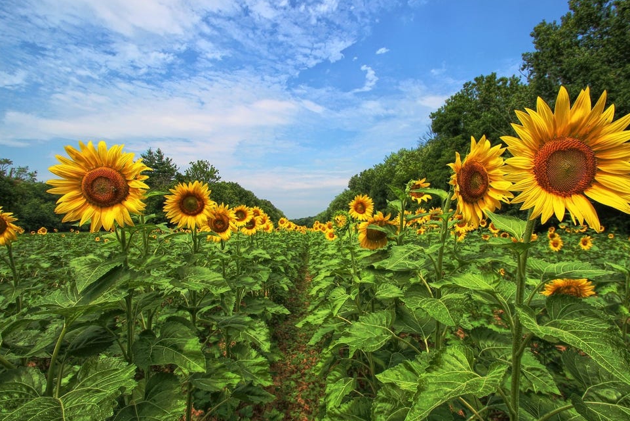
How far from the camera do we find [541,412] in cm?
154

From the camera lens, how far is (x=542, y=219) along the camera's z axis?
1.17 m

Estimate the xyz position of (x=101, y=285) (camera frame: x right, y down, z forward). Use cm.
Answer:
(-115, 40, 152)

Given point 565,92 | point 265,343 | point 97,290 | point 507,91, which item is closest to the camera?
point 565,92

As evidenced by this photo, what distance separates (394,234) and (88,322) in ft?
7.88

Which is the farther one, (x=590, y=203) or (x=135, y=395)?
(x=135, y=395)

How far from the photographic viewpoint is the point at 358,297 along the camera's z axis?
2.96 metres

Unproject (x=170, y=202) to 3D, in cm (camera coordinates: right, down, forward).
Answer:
(-159, -9, 311)

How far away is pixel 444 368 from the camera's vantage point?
1.26 metres

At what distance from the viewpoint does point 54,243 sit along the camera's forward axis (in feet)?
41.5

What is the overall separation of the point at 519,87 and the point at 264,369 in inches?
1579

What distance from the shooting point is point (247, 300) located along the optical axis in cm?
398

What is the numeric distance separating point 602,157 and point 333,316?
7.60ft

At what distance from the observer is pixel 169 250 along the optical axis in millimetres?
7001

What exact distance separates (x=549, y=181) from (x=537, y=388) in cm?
121

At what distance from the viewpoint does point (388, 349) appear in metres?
2.99

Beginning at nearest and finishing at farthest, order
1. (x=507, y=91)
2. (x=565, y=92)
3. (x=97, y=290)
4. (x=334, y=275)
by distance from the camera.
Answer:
(x=565, y=92) < (x=97, y=290) < (x=334, y=275) < (x=507, y=91)

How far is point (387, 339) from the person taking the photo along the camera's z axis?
1.94 meters

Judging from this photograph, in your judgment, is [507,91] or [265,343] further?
[507,91]

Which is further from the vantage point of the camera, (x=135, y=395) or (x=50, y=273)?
(x=50, y=273)

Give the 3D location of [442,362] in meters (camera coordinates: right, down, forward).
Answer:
(0.58, 0.69, 1.28)

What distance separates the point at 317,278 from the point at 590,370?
2.74 m

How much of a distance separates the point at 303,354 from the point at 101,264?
3935mm
